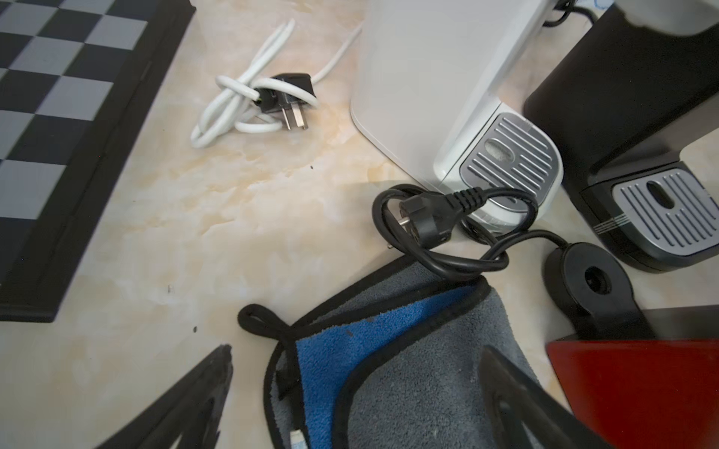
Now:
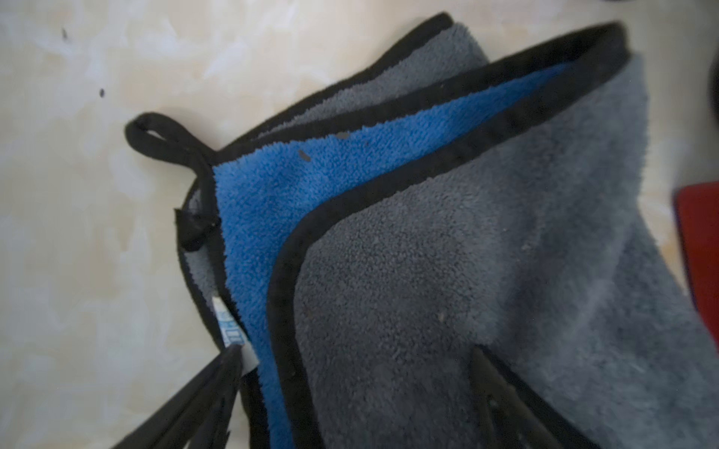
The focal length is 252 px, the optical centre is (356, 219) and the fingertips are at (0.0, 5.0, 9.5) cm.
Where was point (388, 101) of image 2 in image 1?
[392, 297]
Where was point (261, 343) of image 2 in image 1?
out of view
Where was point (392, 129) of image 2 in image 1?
[396, 313]
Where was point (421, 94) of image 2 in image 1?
[408, 295]
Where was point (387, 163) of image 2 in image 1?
[394, 334]
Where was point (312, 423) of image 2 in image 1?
out of view
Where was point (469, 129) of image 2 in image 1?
[434, 313]
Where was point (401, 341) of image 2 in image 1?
out of view
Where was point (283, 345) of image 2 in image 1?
out of view
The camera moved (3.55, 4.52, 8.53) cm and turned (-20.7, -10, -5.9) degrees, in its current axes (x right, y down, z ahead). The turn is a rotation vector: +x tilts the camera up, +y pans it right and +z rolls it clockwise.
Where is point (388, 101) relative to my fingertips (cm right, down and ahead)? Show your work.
Match in image 1: (392, 297)
Lens distortion: small, but non-square pixels can throw off triangulation
Depth by eye ≈ 10.3 cm
Right of the camera ≈ 1.3 cm
Down from the camera ≈ -4.5 cm
Offset = (right, down, depth) - fingertips = (1.3, -4.5, 10.3) - (0.0, 5.0, 9.5) = (1.3, -9.5, 0.8) cm
Between the fingers? no
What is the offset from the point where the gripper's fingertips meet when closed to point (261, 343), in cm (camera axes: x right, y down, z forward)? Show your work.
Match in image 1: out of view, so can't triangulate
Depth by eye ≈ 9.7 cm
Right of the camera ≈ -3.6 cm
Down from the camera ≈ 4.5 cm
Offset = (right, down, depth) - fingertips = (-3.6, 4.5, 9.7) - (0.0, 5.0, 9.5) = (-3.6, -0.5, 0.2) cm
Between the fingers? maybe
